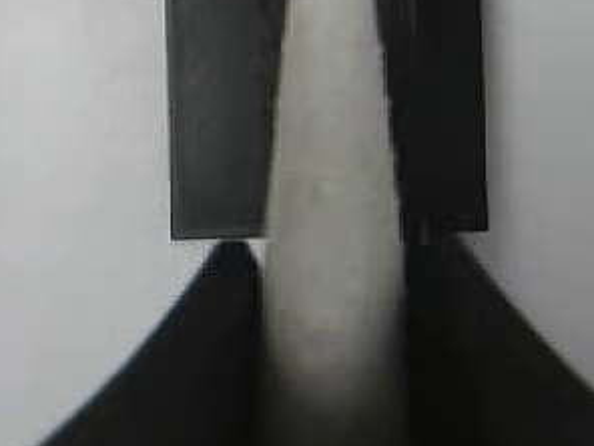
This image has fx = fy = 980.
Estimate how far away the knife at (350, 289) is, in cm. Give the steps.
Physical span ≈ 1.6 cm
Edge pixels: (259, 289), (406, 289)
Span in pixels = 406 − 259 = 147 px
Distance from the camera = focal length × physical span / span in pixels = 980 × 1.6 / 147 = 10.7 cm
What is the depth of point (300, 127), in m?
0.115
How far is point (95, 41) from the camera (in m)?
0.245
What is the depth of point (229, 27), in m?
0.241
